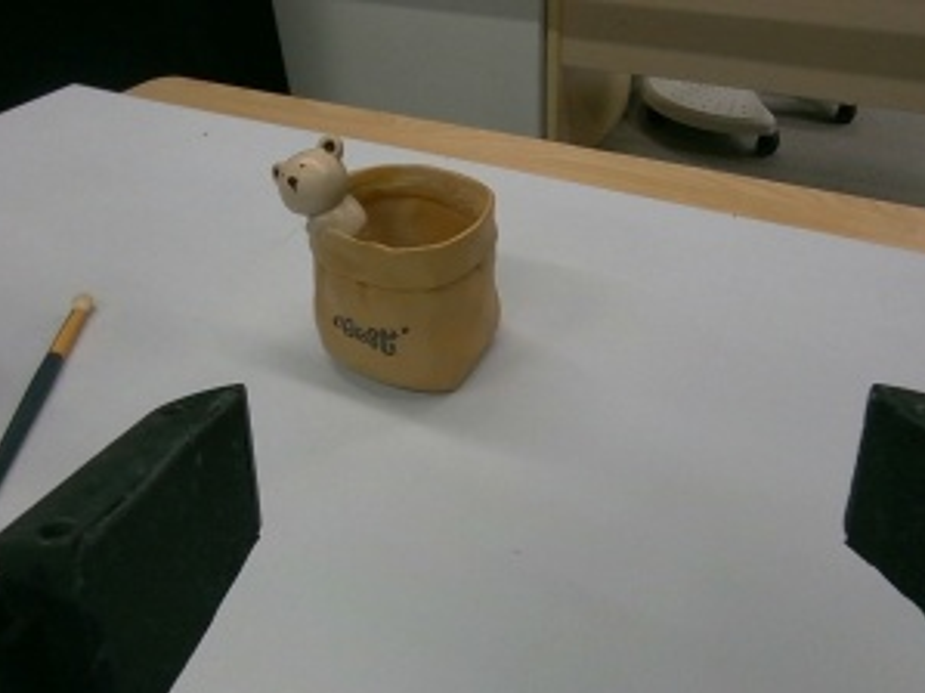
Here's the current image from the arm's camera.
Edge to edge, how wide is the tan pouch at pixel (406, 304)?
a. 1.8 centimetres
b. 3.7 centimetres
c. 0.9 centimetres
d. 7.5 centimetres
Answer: d.
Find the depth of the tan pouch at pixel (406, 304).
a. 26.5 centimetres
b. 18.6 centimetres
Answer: a.
